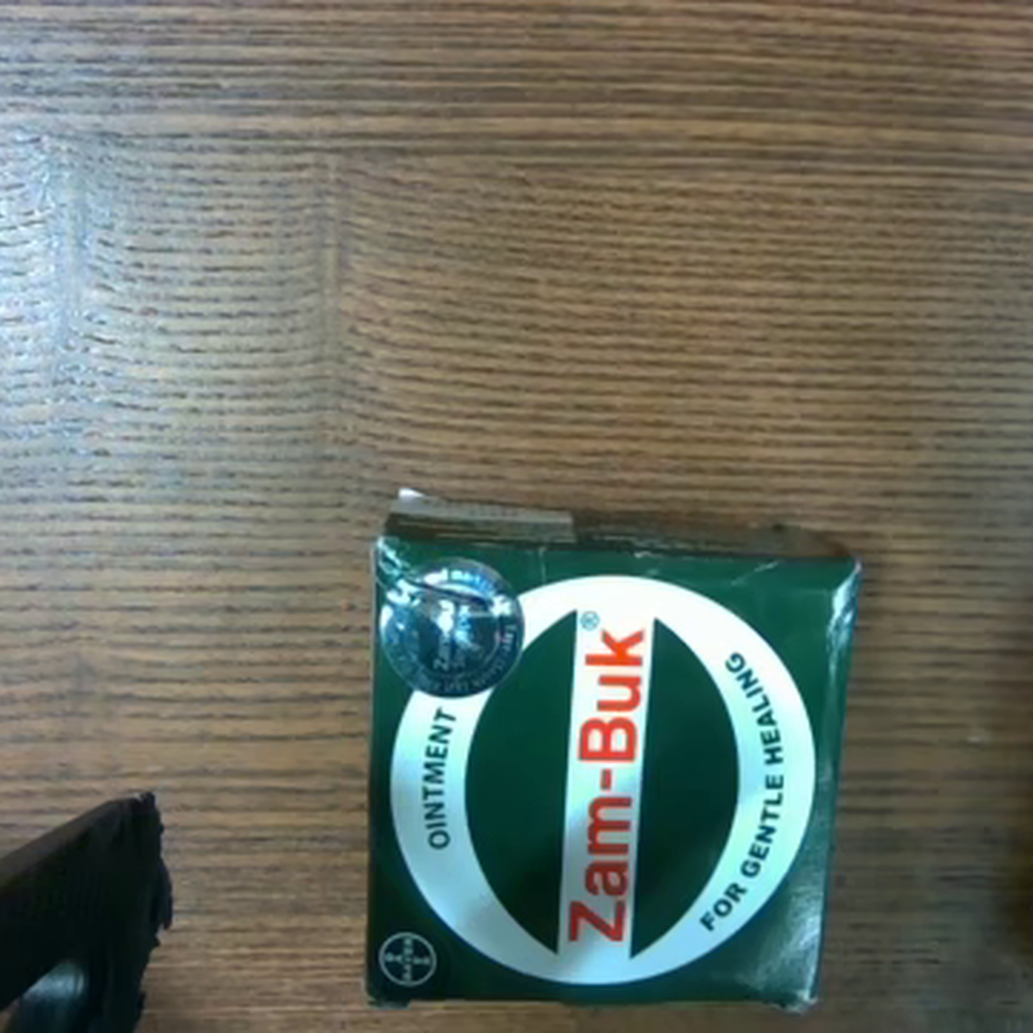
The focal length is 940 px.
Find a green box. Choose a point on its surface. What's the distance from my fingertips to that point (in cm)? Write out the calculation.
Where the fingertips would meet: pixel (609, 849), depth ~ 9.5 cm
Green box: pixel (612, 658), depth ~ 12.2 cm
Forward = object depth - fingertip depth = 12.2 - 9.5 = 2.7 cm
Right of the fingertips ~ 0.0 cm
Down from the fingertips ~ -1.6 cm
Straight-line distance = sqrt(forward**2 + right**2 + down**2) = sqrt(2.7**2 + 0.0**2 + (-1.6)**2) = 3.1 cm
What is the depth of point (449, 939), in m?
0.125
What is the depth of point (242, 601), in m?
0.142
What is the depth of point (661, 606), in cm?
12.2
